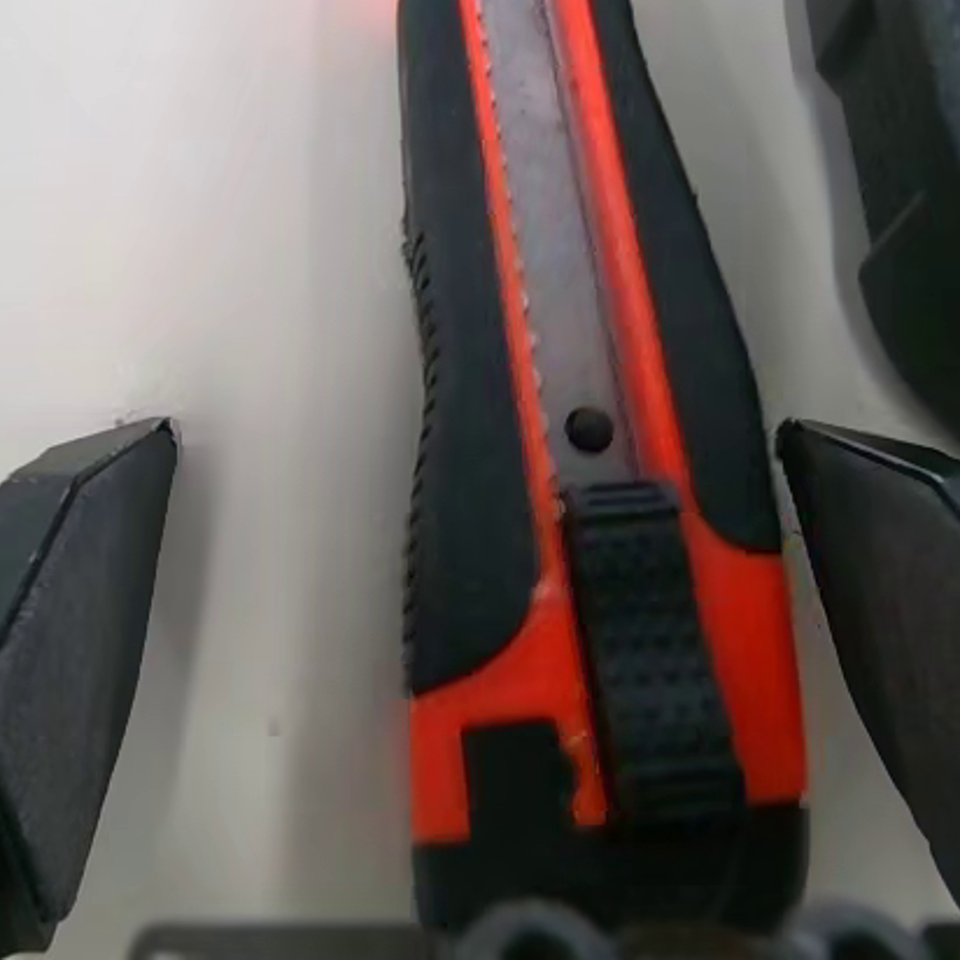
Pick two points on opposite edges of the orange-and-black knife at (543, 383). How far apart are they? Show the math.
Physical size: about 3.3 cm
Edge pixels: (424, 385), (752, 381)
Size in pixels = sqrt((752 - 424)^2 + (385 - 381)^2) = 328 px
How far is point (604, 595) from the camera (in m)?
0.08
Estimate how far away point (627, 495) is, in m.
0.09
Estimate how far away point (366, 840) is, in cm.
9.2
